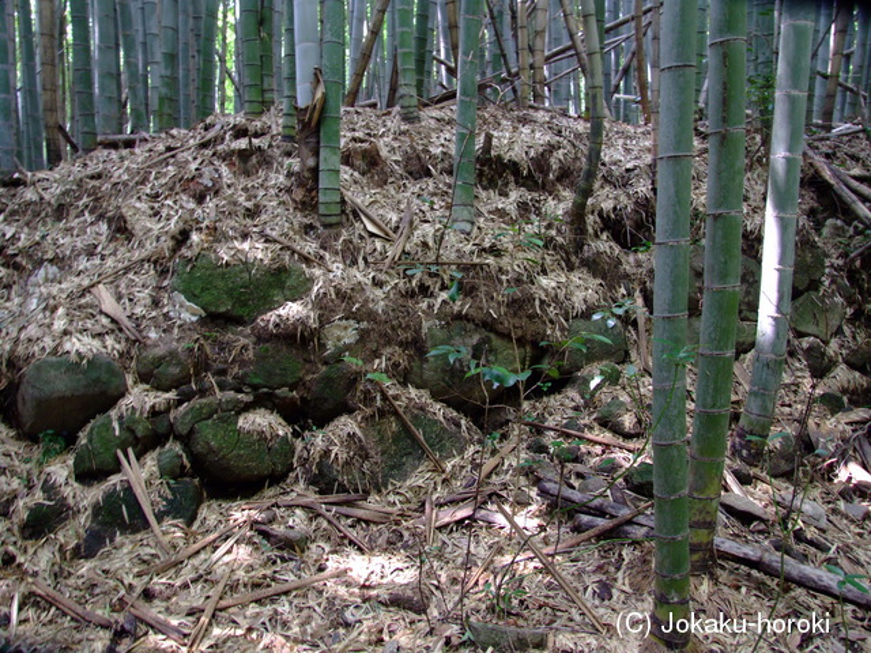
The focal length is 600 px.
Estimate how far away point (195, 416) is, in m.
2.668
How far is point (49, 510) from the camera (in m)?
2.461
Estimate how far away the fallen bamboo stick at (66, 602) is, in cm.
211.7
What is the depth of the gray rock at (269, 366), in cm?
283.4
